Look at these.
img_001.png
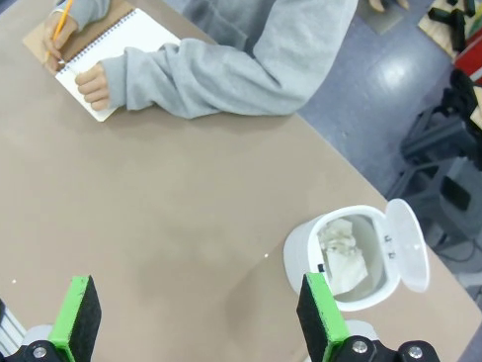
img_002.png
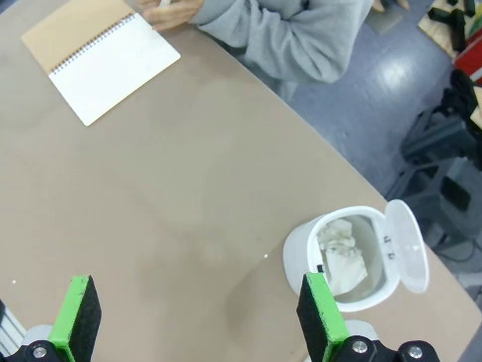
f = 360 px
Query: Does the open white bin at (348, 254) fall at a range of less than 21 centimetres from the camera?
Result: no
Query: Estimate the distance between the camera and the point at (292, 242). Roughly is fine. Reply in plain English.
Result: The point at (292, 242) sits about 52 centimetres away.
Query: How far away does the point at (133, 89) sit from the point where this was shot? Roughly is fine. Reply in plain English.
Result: 60 centimetres, roughly.
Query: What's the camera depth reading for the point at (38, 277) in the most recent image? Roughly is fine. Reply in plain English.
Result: About 51 centimetres.
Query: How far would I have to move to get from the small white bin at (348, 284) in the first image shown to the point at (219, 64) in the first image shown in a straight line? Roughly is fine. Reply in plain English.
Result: That's roughly 37 centimetres.
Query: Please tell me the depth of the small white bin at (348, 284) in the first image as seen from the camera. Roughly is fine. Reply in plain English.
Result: Roughly 46 centimetres from the viewpoint.
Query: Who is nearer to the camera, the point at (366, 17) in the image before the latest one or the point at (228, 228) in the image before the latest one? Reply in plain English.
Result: It's the point at (228, 228) in the image before the latest one.
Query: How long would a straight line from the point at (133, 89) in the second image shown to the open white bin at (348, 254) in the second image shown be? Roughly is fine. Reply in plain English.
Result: approx 44 centimetres
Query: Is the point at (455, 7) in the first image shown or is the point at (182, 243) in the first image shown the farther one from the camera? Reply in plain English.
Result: The point at (455, 7) in the first image shown.
